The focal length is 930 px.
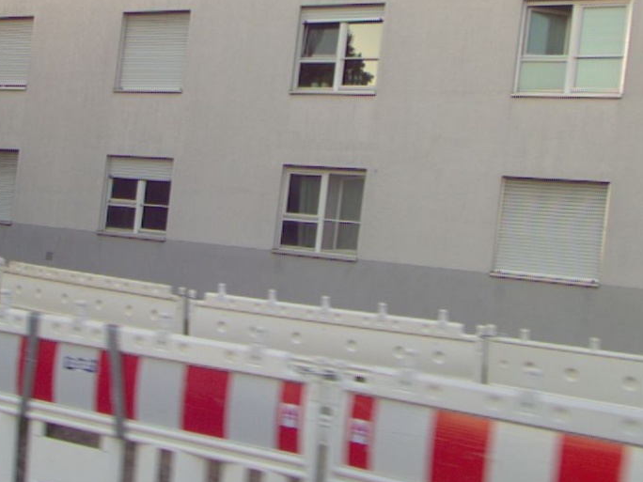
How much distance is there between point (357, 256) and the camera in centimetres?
1579

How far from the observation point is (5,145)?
735 inches

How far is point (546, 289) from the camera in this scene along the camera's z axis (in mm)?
14605

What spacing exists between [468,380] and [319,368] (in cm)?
102

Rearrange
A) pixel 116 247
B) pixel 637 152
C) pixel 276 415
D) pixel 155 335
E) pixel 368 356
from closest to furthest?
pixel 276 415 → pixel 368 356 → pixel 155 335 → pixel 637 152 → pixel 116 247

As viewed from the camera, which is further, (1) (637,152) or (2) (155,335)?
(1) (637,152)

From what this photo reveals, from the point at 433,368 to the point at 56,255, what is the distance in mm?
13167

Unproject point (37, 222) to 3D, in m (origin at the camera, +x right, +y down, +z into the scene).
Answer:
(-5.78, -0.37, 18.23)

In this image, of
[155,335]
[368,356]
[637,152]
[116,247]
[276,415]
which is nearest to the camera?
[276,415]

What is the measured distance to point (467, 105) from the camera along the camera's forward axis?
50.0 feet

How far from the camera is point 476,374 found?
20.3 feet

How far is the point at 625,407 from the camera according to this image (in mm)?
5817

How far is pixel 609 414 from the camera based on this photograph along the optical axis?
5.86m

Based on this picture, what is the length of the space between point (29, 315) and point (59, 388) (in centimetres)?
436

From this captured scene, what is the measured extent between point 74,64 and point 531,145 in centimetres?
896

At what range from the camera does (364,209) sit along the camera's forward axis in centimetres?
1584

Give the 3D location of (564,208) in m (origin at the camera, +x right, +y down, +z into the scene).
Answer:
(3.58, -0.46, 14.74)

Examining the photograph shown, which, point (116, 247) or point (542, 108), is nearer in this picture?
point (542, 108)

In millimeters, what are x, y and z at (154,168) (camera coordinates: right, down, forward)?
(-3202, -1315, 17443)

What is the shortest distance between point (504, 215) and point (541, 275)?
106cm

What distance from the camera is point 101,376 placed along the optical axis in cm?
361

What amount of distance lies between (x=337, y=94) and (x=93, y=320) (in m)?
9.40

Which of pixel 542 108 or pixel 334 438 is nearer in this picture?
pixel 334 438
